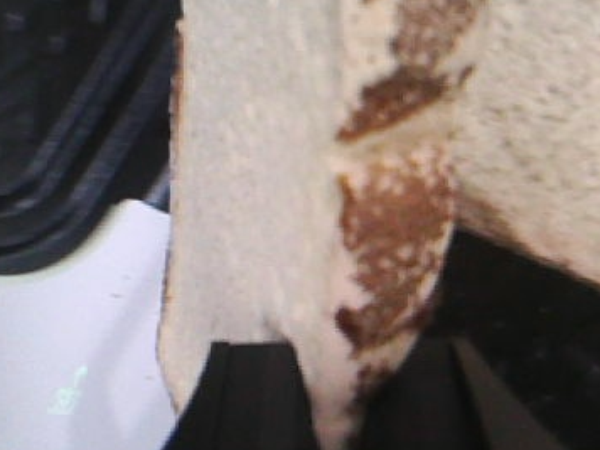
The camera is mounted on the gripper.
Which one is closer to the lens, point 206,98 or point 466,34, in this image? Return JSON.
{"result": "point 466,34"}
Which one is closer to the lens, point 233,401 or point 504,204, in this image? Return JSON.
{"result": "point 233,401"}
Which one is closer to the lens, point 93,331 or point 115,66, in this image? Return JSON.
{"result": "point 115,66"}
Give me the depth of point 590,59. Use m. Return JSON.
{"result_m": 0.184}
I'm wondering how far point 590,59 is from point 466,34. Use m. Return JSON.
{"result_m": 0.111}
